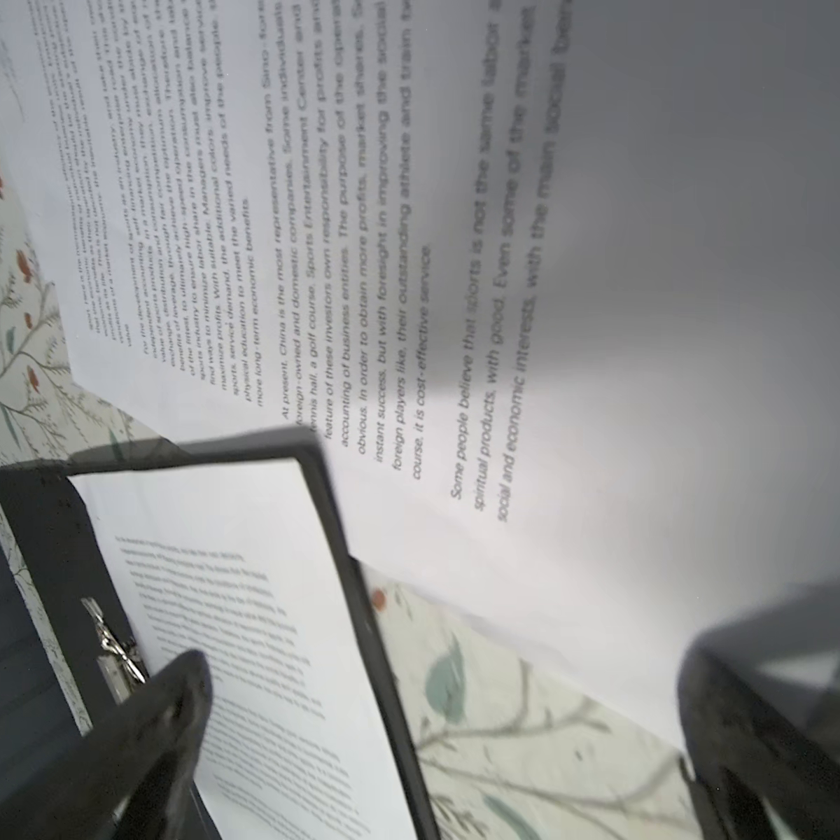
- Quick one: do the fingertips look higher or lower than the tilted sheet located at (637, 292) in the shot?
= lower
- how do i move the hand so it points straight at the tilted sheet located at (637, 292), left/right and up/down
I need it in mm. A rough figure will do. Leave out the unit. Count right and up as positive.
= (34, 68)
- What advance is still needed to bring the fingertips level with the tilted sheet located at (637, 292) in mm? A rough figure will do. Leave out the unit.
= 19
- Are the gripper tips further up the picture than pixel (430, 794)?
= yes
